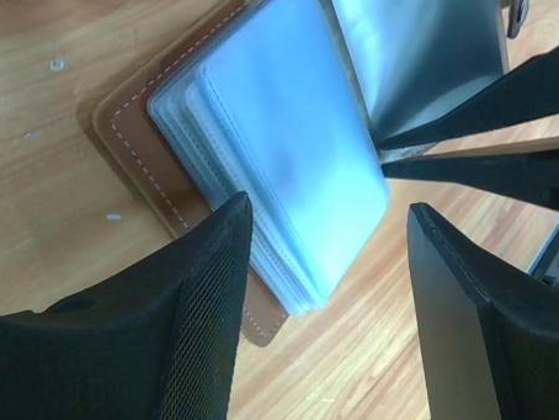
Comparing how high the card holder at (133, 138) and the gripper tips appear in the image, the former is higher.
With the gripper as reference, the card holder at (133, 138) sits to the left.
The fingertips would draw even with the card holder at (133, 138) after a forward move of 6 millimetres.
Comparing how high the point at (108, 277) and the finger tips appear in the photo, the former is lower.
